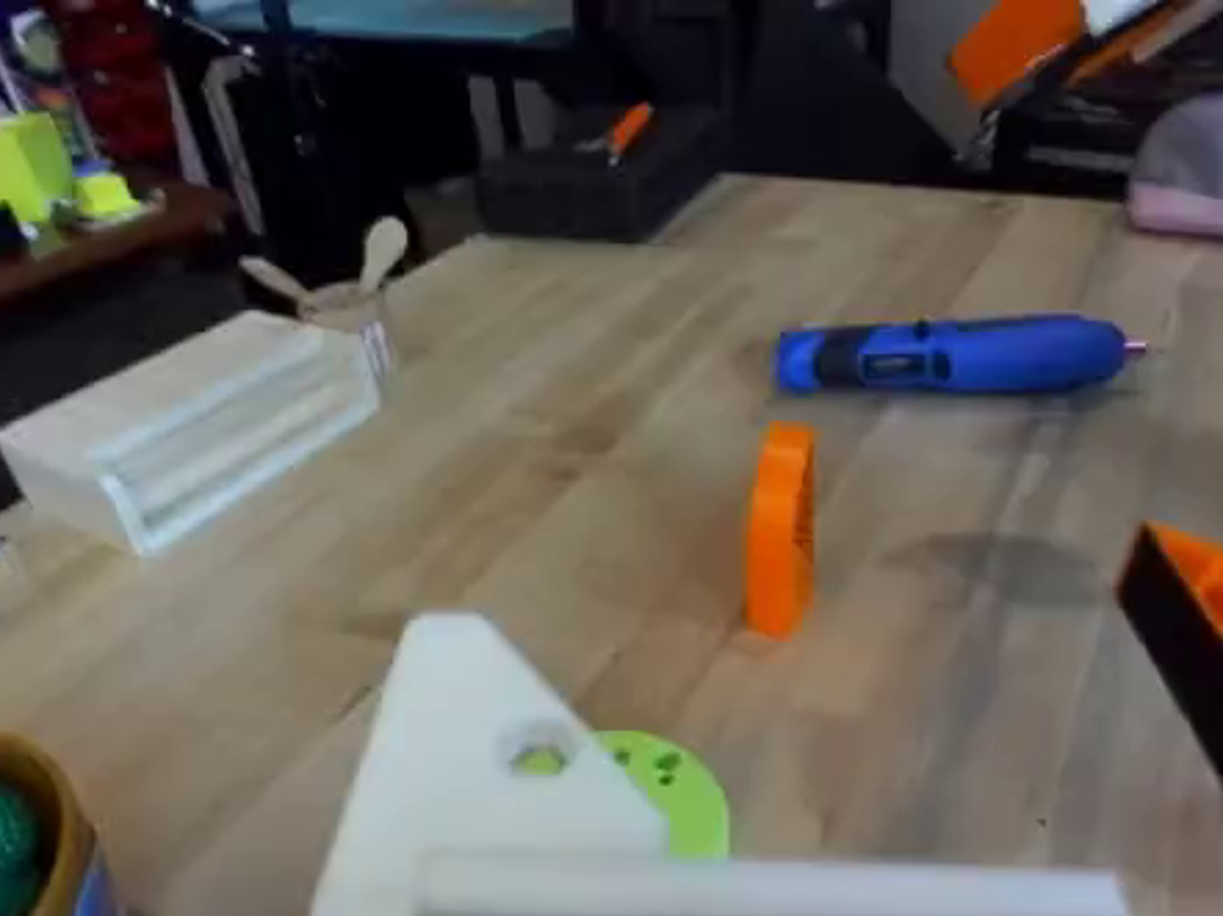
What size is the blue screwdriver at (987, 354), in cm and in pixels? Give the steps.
True span ≈ 21.2 cm
Endpoints: (778, 354), (1133, 354)
Span in pixels = 1133 − 778 = 355 px
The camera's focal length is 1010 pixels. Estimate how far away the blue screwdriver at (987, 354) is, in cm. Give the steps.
Distance from the camera = focal length × true span ÷ span in pixels = 1010 × 21.2 ÷ 355 = 60.3 cm
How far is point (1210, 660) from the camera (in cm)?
14.4
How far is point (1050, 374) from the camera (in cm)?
60.8
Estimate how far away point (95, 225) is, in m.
1.529
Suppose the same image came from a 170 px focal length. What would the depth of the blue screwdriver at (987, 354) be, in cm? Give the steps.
Distance from the camera = focal length × true span ÷ span in pixels = 170 × 21.2 ÷ 355 = 10.2 cm
